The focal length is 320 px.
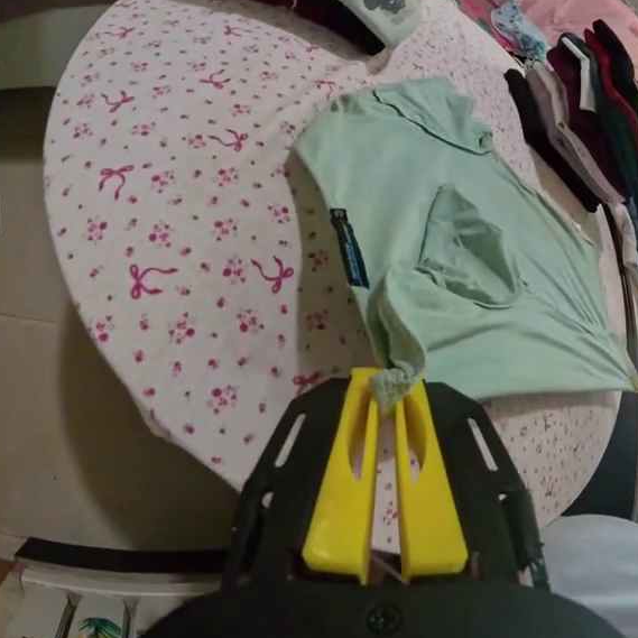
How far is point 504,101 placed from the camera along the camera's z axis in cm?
59.0

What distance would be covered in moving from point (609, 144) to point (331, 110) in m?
0.656

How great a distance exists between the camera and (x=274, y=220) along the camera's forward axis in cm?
27.5

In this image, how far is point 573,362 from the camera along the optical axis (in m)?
0.396

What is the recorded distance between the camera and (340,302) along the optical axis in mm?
282

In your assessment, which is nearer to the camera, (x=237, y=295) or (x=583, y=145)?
(x=237, y=295)

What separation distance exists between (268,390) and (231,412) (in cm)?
3.3

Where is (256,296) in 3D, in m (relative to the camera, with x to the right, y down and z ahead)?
(-0.050, -0.019, 0.254)

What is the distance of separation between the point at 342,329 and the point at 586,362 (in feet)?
1.536

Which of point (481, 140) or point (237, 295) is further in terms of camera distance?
point (481, 140)

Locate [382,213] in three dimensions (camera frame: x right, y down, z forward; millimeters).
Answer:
(62, -111, 317)

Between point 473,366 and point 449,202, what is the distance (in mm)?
206

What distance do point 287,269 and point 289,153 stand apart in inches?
4.94

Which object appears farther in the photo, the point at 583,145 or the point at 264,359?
the point at 583,145

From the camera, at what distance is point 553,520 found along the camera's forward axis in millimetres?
351

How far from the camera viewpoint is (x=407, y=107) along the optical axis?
1.262ft

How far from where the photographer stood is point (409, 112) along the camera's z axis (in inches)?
15.09

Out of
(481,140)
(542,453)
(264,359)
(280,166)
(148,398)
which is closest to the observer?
(148,398)

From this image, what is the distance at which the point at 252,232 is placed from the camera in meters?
0.265

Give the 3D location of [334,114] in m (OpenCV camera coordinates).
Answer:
(0.007, -0.235, 0.330)

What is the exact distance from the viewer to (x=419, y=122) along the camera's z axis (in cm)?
38.6

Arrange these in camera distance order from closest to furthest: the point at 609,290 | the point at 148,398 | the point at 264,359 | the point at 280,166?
the point at 148,398
the point at 264,359
the point at 280,166
the point at 609,290

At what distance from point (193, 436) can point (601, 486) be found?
0.924m
